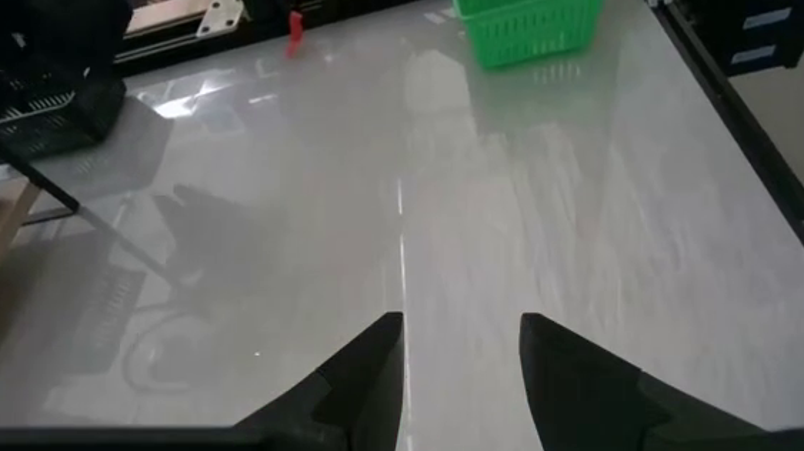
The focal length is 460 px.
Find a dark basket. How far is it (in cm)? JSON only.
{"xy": [47, 119], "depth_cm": 43.4}
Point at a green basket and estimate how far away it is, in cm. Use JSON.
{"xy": [526, 24], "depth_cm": 34.3}
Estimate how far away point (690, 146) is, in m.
0.30
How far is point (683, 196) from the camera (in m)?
0.28
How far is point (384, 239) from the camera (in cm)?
31.2
